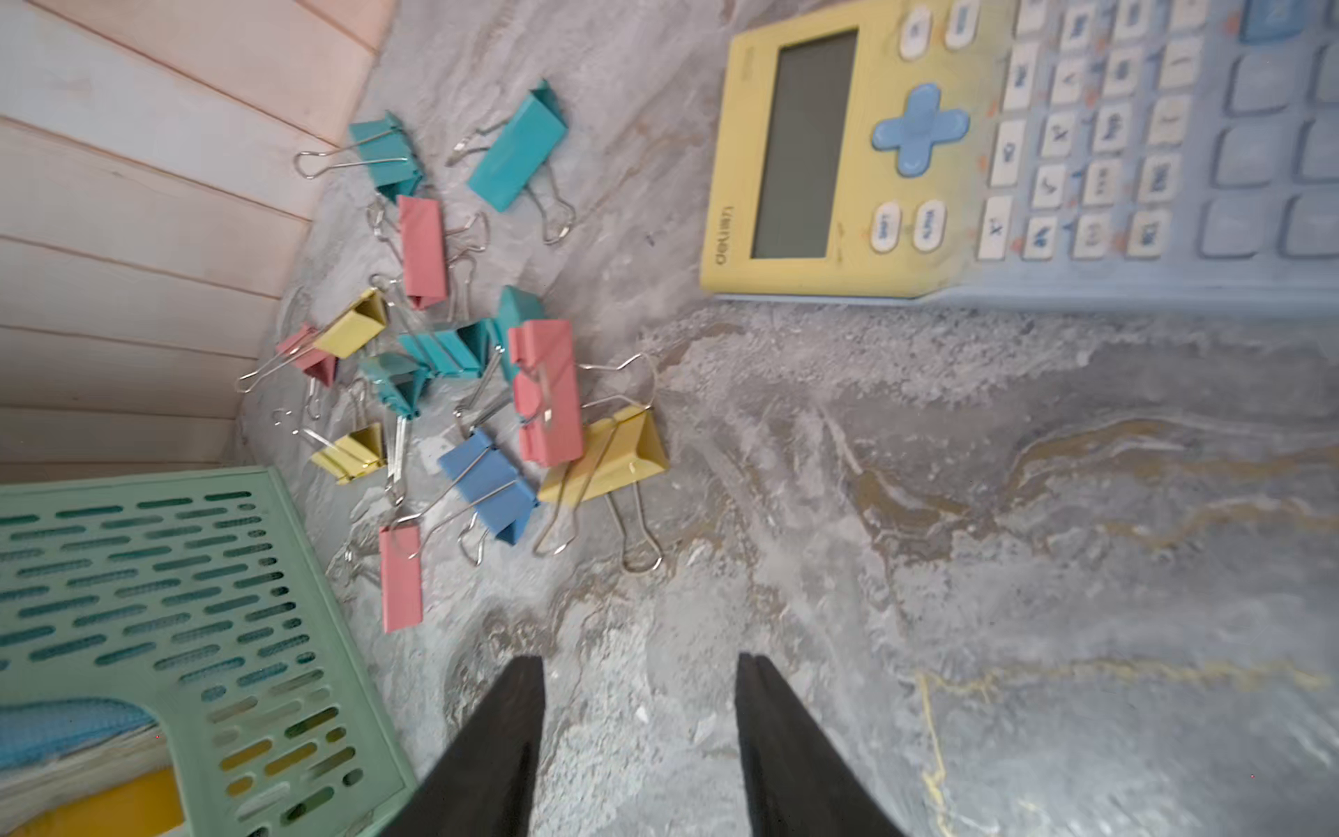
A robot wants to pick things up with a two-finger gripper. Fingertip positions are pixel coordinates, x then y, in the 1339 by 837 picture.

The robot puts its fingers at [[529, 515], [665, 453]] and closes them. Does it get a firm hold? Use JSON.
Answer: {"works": false, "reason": "slips"}

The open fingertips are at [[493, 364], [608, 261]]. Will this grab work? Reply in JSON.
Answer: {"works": false, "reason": "slips"}

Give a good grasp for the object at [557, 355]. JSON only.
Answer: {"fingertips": [[577, 528], [583, 302]]}

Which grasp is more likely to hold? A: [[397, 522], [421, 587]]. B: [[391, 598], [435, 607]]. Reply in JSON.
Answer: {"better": "B", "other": "slips"}

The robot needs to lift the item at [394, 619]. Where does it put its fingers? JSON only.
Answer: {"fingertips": [[404, 511], [408, 637]]}

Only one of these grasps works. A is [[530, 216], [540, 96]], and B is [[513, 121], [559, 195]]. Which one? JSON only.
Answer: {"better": "B", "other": "slips"}

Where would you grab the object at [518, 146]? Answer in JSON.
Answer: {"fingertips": [[490, 137], [561, 206]]}

